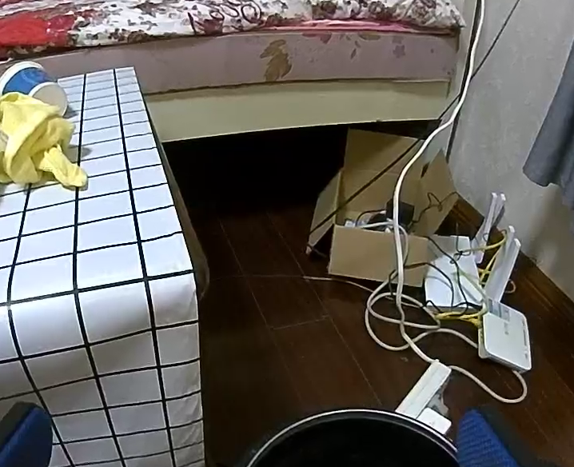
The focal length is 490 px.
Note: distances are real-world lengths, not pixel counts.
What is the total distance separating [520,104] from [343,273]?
0.517m

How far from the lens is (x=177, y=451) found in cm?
39.7

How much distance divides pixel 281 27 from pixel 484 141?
52.5 cm

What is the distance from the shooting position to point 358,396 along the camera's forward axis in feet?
2.458

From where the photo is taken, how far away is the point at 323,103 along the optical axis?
953 mm

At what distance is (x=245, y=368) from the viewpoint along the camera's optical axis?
0.780 m

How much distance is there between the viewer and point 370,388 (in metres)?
0.764

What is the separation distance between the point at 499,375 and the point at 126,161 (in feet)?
2.331

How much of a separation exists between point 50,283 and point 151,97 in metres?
0.600

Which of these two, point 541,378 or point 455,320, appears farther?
point 455,320

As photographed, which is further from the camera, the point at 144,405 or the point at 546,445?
the point at 546,445

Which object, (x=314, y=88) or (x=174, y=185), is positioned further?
(x=314, y=88)

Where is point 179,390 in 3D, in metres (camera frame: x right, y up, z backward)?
(-0.080, -0.118, -0.349)

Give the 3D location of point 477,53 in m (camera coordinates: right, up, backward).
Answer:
(0.433, 0.410, -1.001)

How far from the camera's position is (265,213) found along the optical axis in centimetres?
117.3

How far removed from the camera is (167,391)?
0.346 meters

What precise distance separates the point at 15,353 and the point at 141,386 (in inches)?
3.89

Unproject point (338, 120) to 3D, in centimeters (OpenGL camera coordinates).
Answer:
(10.7, 23.3, -99.2)

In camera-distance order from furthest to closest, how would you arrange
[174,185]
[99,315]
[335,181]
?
[335,181]
[174,185]
[99,315]

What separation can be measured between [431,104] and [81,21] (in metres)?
0.748

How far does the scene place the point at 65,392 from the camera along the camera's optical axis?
0.310 m

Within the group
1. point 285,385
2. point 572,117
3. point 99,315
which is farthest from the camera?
point 285,385

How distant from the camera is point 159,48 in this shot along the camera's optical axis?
0.763 meters
